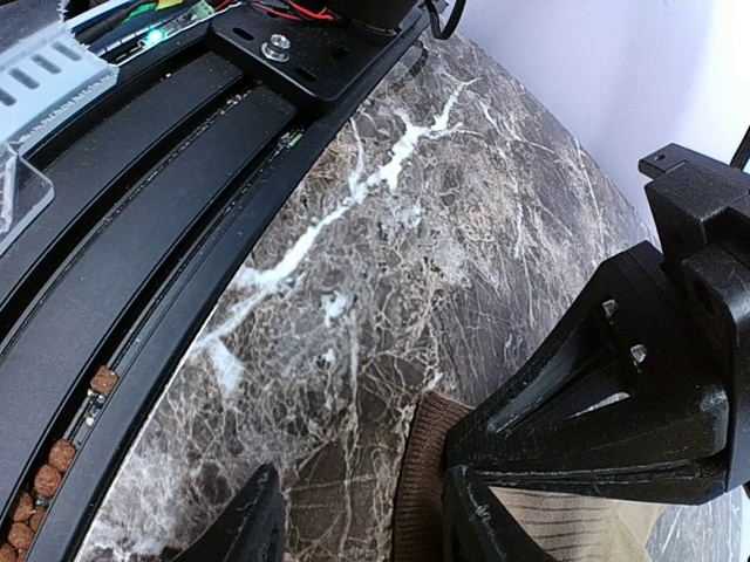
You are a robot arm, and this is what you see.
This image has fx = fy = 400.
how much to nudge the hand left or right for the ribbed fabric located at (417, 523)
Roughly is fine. Just about 17 millimeters right.
